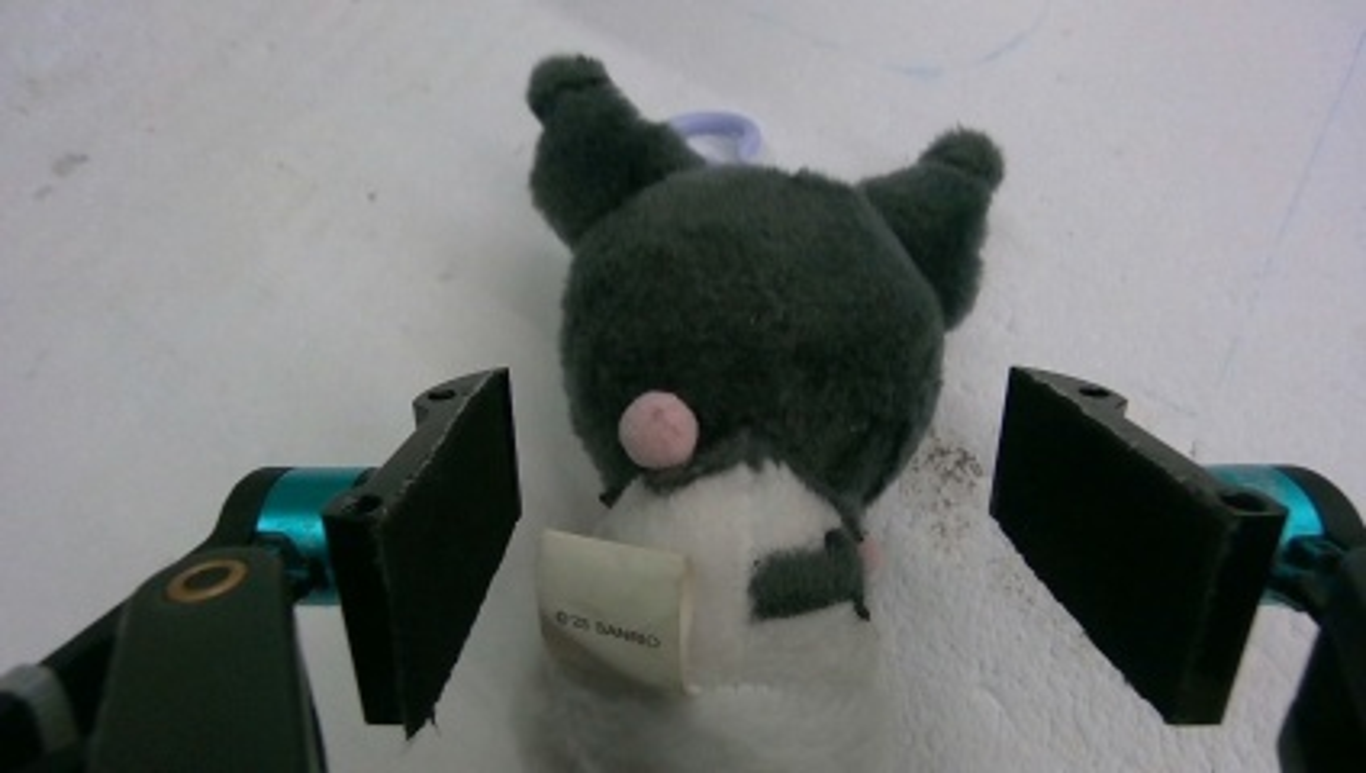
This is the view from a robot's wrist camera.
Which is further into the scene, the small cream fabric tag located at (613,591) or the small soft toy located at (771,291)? the small soft toy
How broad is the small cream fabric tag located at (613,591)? roughly 0.016 metres
